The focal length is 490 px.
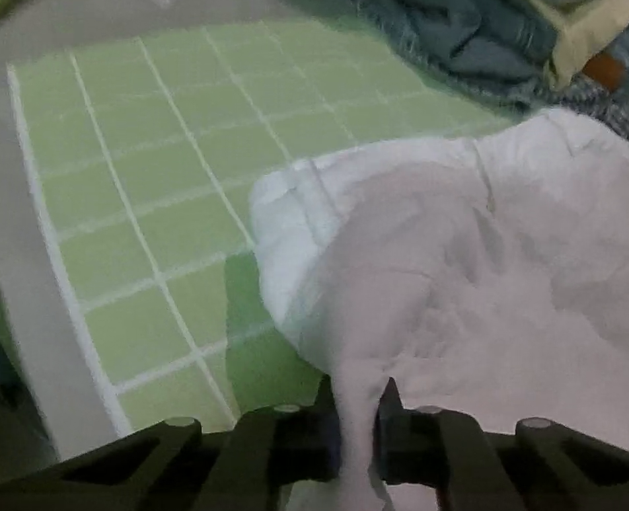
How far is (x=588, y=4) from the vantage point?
0.350 metres

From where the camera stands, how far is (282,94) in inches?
11.82

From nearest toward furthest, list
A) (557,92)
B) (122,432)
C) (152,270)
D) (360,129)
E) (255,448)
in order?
(255,448) < (122,432) < (152,270) < (360,129) < (557,92)

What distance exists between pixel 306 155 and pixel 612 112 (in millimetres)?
315

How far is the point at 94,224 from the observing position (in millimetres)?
214

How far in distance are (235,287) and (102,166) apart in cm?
9.4

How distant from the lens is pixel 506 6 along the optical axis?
1.139 ft

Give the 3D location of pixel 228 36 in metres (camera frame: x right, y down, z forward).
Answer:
(-0.062, -0.152, 0.320)

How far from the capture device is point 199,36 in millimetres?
311

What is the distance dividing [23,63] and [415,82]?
0.276 meters

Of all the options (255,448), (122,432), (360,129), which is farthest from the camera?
(360,129)

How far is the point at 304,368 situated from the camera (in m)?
0.208

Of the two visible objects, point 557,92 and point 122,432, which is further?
point 557,92

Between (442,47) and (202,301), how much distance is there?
10.19 inches

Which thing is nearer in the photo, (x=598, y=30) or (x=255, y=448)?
(x=255, y=448)

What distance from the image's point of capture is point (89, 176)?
8.92 inches

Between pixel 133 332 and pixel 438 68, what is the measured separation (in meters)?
0.294

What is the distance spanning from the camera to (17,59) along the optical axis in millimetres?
255

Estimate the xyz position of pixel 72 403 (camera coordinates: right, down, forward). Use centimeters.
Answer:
(-9.5, 5.6, 17.2)

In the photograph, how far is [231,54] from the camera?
30.9cm

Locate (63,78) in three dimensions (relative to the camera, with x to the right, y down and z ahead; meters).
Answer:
(-0.151, -0.105, 0.257)

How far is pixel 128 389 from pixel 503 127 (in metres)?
0.322
